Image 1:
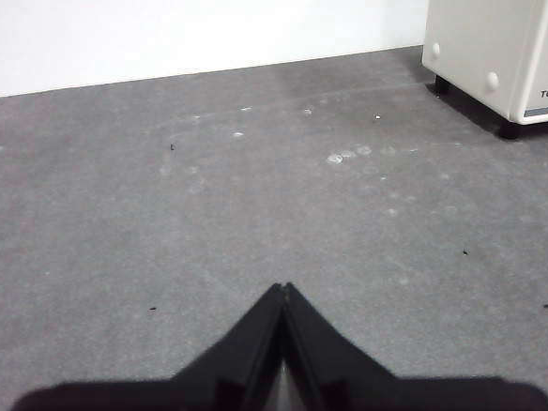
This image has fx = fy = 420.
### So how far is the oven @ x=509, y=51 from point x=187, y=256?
About 34.4 centimeters apart.

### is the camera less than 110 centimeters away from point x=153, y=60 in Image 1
Yes.

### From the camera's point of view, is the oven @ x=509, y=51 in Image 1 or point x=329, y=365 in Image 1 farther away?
I'd go with the oven @ x=509, y=51 in Image 1.

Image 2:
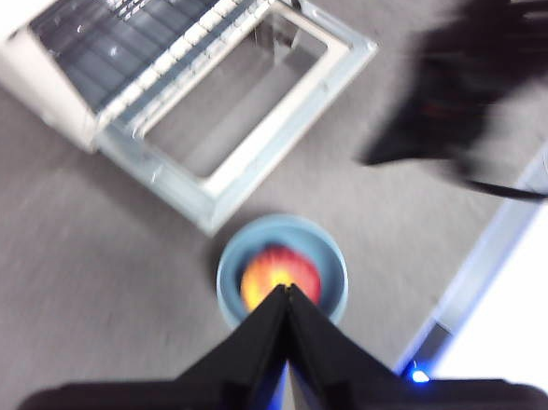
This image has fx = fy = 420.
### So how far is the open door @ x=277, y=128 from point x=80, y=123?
roughly 19.3 centimeters

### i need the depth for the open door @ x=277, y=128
The open door @ x=277, y=128 sits about 44.9 centimeters away.

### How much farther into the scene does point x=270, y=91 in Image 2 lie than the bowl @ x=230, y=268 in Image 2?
11.2 centimeters more distance.

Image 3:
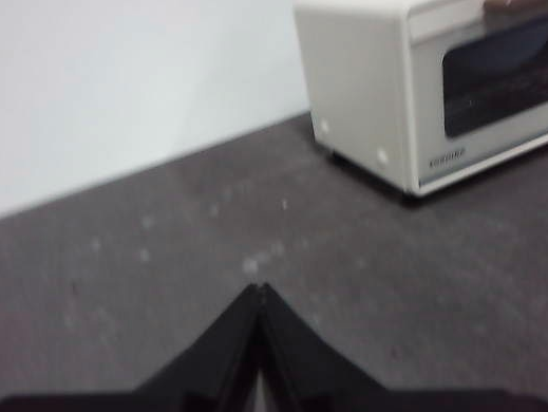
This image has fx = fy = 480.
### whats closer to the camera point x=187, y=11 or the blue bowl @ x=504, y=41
Going with the blue bowl @ x=504, y=41.

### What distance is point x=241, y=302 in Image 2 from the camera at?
I'd say 40.3 centimeters.

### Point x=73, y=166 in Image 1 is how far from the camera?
About 46.3 centimeters.

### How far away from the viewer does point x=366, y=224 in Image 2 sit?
It's roughly 46.6 centimeters from the lens.

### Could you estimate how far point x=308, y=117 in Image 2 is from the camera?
Looks like 45.3 centimeters.

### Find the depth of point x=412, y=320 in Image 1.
Maybe 25.7 centimeters.

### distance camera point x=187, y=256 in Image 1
Around 32.5 centimeters.

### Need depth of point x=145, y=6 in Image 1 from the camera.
I'd estimate 64.7 centimeters.

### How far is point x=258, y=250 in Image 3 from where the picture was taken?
48.9 centimeters or so.

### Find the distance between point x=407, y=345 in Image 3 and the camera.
About 34.7 centimeters.

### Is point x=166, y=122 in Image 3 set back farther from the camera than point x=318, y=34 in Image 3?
Yes.

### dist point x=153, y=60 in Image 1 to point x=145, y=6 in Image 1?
Roughly 7.9 centimeters in a straight line.

